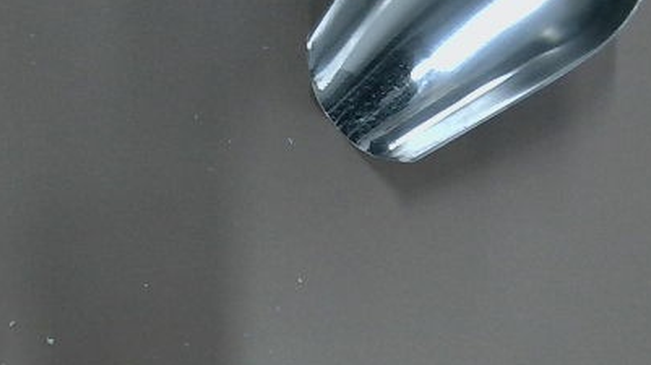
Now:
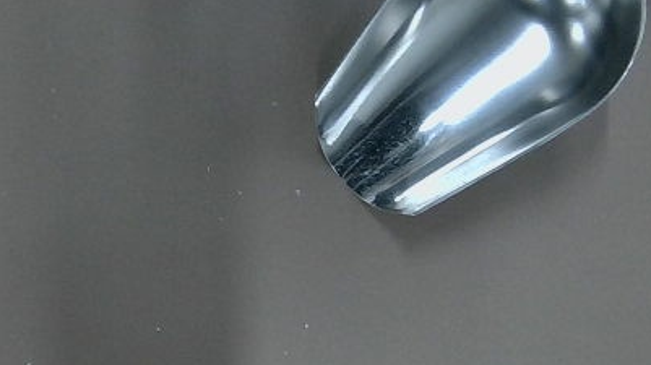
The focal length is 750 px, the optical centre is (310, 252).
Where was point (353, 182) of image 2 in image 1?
[347, 129]
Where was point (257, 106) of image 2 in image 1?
[246, 50]
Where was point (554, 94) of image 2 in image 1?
[559, 33]
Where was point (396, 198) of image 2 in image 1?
[392, 146]
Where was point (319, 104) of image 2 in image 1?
[310, 46]
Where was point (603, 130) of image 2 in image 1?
[609, 73]
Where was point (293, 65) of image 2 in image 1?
[283, 6]
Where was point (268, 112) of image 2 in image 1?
[258, 57]
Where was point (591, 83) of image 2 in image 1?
[600, 19]
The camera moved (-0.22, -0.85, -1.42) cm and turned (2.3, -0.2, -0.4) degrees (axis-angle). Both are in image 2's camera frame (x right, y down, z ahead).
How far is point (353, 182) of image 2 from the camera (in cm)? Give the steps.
Match in image 1: (347, 129)
Lens distortion: small
Corrected for the turn = (347, 129) rotated by (-2.3, 0.2, 0.4) degrees = (350, 160)
Parallax in y = 160 − 182 = -22 px
Pixels from centre = 160 − 252 = -92 px
Depth = (focal length × move down − pixels from centre × move ahead) / parallax = (750 × (-0.85) − (-92) × (-1.42)) / (-22) = (-637.5 − 130.64) / (-22) = -768.14 / (-22) = 34.9 cm
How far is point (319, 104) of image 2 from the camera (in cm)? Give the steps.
Match in image 1: (310, 46)
Lens distortion: small
Corrected for the turn = (310, 46) rotated by (-2.3, 0.2, 0.4) degrees = (314, 78)
Parallax in y = 78 − 104 = -26 px
Pixels from centre = 78 − 252 = -174 px
Depth = (focal length × move down − pixels from centre × move ahead) / parallax = (750 × (-0.85) − (-174) × (-1.42)) / (-26) = (-637.5 − 247.08) / (-26) = -884.58 / (-26) = 34.0 cm
